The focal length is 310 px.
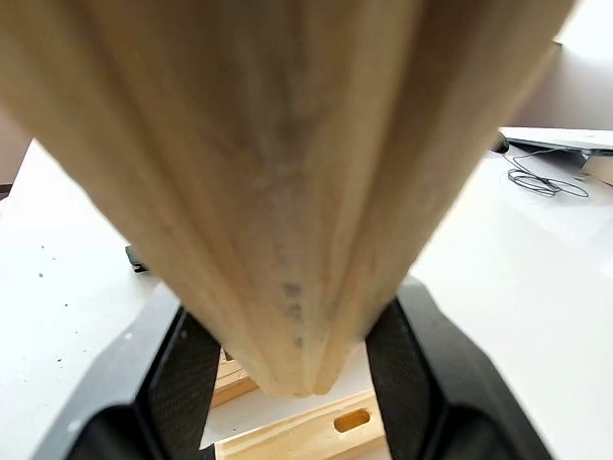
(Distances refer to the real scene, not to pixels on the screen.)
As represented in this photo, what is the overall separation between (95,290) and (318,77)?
1.076 ft

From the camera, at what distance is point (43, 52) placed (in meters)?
0.036

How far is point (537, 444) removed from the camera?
45 mm

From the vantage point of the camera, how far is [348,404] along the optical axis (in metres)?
0.224

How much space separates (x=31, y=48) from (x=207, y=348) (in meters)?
0.066

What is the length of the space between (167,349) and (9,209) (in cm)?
42.4

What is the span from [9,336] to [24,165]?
0.277 metres

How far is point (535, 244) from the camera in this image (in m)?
0.481

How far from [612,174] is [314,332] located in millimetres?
1000

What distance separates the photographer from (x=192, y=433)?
0.221ft

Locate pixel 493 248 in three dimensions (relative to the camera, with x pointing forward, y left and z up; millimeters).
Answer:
(455, -275, -27)

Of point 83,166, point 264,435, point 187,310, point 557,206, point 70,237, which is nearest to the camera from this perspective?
point 83,166

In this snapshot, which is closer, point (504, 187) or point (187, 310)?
point (187, 310)

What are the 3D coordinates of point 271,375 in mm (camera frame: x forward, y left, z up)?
(89, 11, -43)

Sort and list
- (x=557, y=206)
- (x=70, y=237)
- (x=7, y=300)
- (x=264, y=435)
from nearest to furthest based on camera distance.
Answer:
(x=264, y=435) < (x=7, y=300) < (x=70, y=237) < (x=557, y=206)

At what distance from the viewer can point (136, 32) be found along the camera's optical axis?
0.118ft

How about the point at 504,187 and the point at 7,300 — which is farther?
the point at 504,187

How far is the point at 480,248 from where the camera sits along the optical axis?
1.474 ft

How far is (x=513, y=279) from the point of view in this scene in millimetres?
405

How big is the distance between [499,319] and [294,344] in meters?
0.358

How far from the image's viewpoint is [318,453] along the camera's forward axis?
0.196 m

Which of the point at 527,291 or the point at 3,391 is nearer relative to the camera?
the point at 3,391

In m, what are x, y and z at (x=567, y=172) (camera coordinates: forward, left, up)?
(0.754, -0.628, 0.138)
